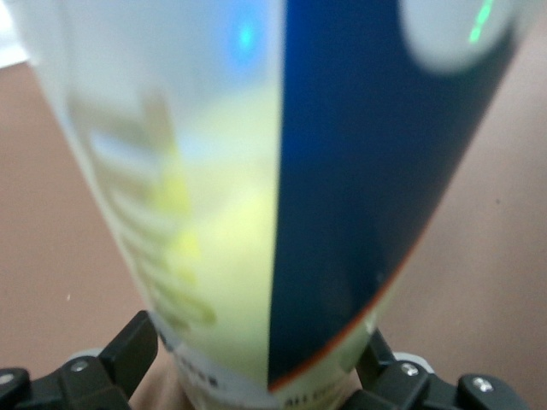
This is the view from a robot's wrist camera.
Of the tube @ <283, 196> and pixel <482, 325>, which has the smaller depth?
tube @ <283, 196>
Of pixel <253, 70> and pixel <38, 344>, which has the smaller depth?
pixel <253, 70>
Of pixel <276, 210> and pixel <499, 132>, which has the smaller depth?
pixel <276, 210>
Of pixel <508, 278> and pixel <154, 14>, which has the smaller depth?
pixel <154, 14>
